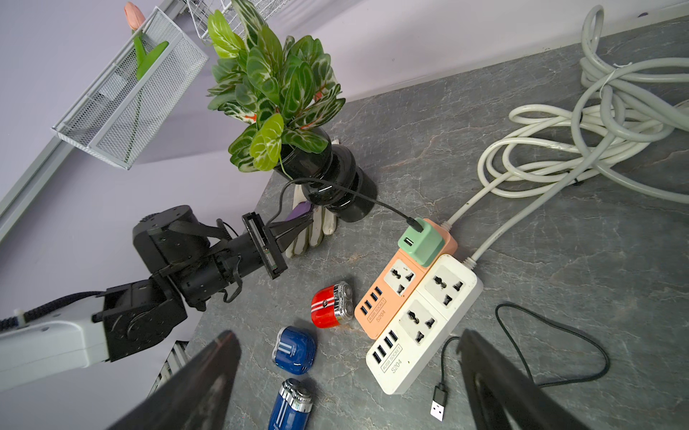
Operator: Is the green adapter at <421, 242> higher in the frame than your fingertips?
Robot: yes
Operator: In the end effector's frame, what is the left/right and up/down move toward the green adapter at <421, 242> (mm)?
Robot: 81 mm to the right / 63 mm down
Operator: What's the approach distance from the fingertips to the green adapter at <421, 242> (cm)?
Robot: 16.3 cm
